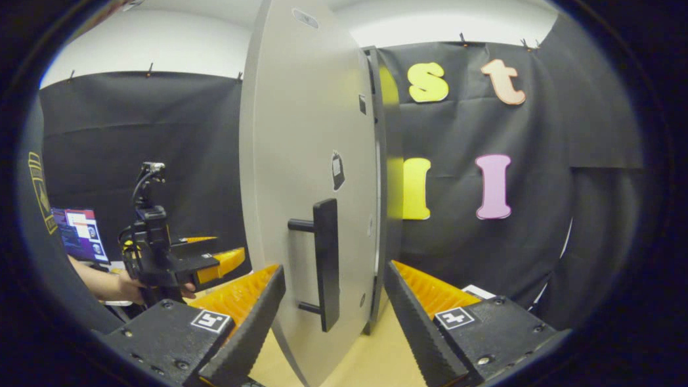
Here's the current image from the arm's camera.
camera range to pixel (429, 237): 0.870 meters
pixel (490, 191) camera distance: 0.742 meters
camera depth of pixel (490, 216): 0.747 meters
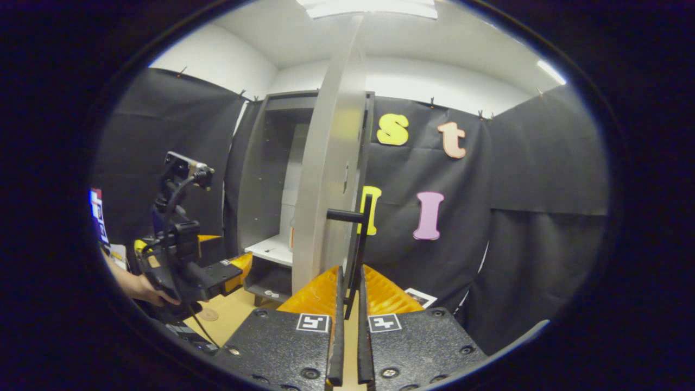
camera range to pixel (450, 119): 0.799 meters
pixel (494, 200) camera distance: 0.763 meters
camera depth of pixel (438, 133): 0.829 meters
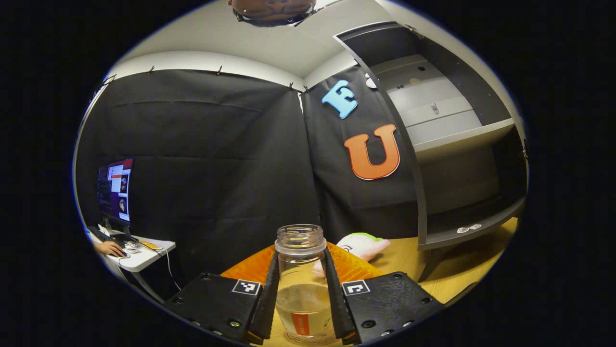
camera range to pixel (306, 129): 1.065 meters
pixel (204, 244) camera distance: 0.520 meters
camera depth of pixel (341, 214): 0.832 meters
